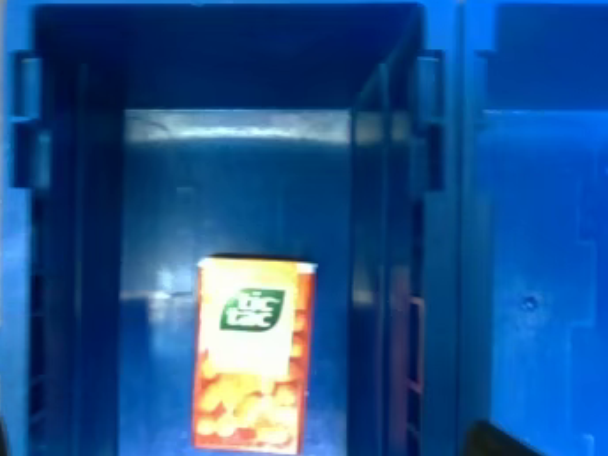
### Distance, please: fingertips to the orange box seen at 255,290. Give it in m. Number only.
0.072

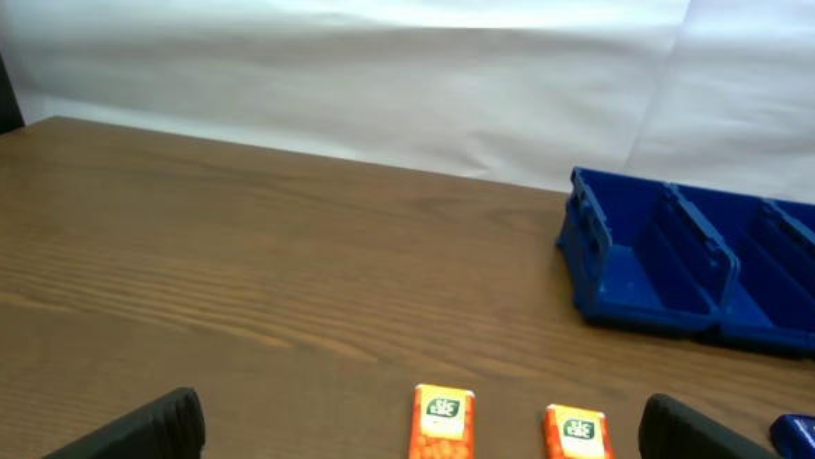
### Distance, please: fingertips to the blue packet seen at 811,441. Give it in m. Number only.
0.314

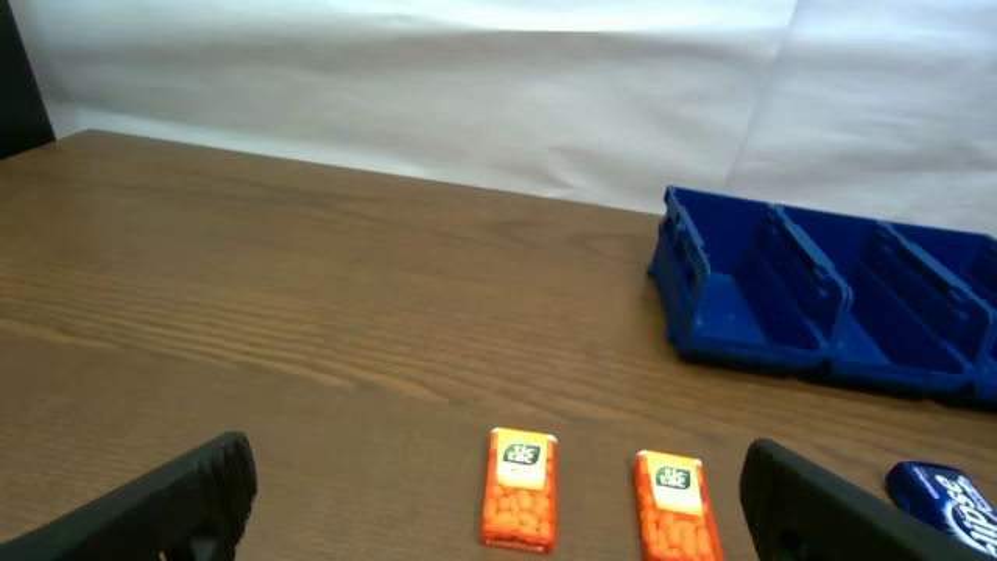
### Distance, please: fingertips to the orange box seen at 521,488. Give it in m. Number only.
0.181

